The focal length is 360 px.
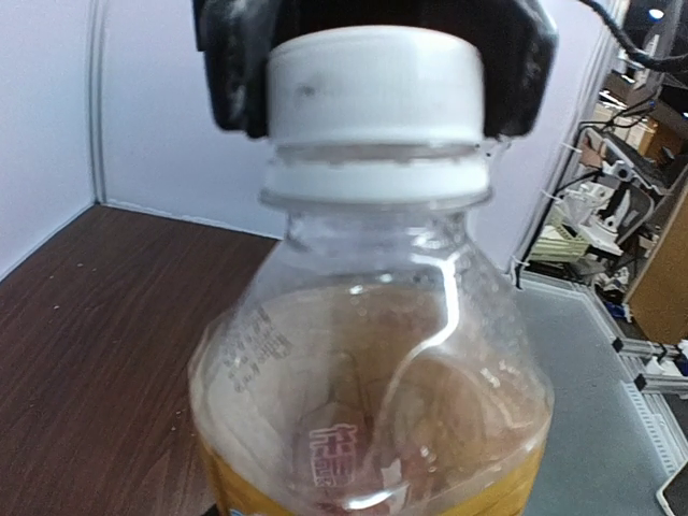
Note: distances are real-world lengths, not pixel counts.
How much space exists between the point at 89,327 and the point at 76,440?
185mm

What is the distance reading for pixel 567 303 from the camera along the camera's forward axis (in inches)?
29.83

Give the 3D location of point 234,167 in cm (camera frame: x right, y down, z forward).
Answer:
(-24.2, -20.9, 69.5)

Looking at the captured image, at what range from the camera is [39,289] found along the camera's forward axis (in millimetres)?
440

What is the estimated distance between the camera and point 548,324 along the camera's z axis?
673 mm

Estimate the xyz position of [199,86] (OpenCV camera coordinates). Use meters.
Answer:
(-0.304, -0.361, 0.610)

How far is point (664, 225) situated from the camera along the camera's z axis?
7.096 feet

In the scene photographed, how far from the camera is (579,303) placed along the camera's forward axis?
776 mm

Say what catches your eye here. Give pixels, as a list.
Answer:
- cap (374, 86)

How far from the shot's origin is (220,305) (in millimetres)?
530

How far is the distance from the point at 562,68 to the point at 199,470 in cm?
86.1

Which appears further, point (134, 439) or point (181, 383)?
point (181, 383)

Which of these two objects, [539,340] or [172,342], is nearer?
[172,342]

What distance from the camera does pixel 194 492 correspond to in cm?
29.2

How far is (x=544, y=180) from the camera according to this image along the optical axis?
678 mm

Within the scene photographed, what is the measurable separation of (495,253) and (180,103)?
75.6 centimetres

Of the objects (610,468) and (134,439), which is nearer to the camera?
(134,439)

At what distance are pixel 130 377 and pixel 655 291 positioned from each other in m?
3.172
